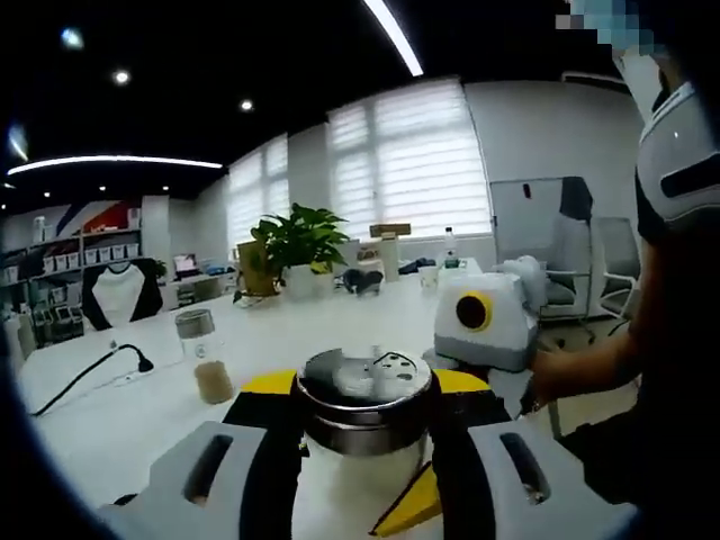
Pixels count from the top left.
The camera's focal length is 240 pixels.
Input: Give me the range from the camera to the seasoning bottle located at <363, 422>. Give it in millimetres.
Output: The seasoning bottle located at <363, 422> sits about 75 mm away.
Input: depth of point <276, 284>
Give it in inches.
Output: 40.7 in or so.
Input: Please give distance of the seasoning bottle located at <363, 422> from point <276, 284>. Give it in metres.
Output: 1.045 m
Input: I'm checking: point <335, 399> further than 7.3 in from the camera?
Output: no
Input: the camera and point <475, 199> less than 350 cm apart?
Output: yes
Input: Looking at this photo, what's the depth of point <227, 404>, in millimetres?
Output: I'd say 232 mm.
